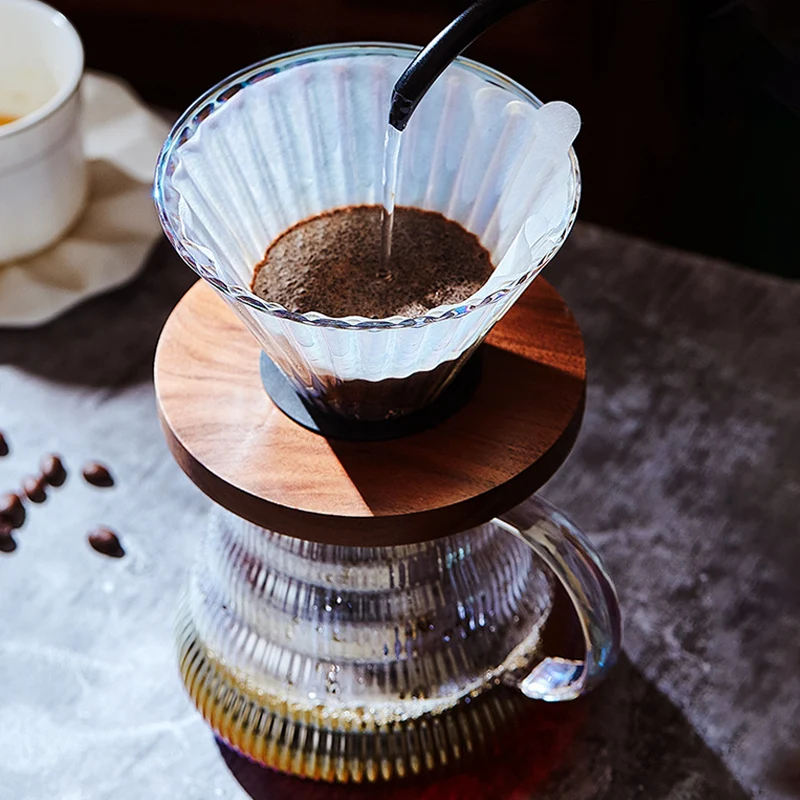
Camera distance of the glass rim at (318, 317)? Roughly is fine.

Around 48 centimetres.

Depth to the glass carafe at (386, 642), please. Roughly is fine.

It's roughly 57 centimetres from the lens.

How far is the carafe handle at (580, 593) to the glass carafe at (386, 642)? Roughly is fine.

I get 6 centimetres.

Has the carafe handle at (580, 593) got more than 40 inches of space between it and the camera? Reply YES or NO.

NO.

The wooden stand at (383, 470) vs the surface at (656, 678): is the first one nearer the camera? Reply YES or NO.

YES.

